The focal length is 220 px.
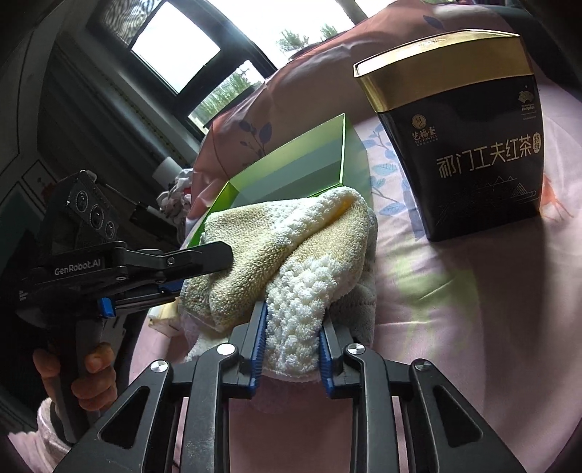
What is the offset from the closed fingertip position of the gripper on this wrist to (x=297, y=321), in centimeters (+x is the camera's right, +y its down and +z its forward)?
(0.3, -0.2, -2.6)

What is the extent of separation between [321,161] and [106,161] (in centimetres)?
188.3

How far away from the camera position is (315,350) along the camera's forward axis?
9.5 cm

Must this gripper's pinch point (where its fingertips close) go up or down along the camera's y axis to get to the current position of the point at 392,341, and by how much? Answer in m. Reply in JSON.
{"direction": "down", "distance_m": 0.029}

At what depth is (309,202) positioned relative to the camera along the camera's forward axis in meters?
0.157

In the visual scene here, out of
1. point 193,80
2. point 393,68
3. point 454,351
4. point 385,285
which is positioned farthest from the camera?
point 193,80

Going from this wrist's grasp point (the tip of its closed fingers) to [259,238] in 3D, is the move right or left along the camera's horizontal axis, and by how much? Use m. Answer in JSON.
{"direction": "left", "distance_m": 0.022}

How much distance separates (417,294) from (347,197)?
0.293 feet

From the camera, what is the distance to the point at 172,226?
1.368m

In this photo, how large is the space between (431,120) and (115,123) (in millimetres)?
1707

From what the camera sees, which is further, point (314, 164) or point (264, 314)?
point (314, 164)

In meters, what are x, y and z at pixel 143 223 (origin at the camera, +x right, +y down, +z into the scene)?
(-0.963, -0.170, 1.243)

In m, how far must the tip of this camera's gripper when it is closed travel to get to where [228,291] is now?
0.039

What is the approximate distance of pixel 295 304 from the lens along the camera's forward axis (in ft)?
0.355

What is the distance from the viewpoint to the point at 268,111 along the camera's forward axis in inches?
20.84

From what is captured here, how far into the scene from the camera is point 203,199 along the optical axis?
0.660m

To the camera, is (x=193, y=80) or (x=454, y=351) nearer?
(x=454, y=351)

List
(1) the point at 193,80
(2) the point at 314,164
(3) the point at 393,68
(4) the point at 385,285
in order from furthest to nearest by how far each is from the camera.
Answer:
(1) the point at 193,80
(2) the point at 314,164
(4) the point at 385,285
(3) the point at 393,68

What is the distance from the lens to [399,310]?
149mm

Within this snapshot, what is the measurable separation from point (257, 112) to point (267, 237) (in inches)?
21.70

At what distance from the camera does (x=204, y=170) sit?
0.692 meters

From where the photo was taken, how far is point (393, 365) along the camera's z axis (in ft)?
0.237

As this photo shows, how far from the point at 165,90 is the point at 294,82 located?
3.922ft

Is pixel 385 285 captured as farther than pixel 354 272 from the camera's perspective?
Yes

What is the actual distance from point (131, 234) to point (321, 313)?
2.548 m

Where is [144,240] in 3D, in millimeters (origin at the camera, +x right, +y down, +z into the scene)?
(-1540, -93, 2034)

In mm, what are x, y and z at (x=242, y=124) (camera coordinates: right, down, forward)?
(-140, -366, 581)
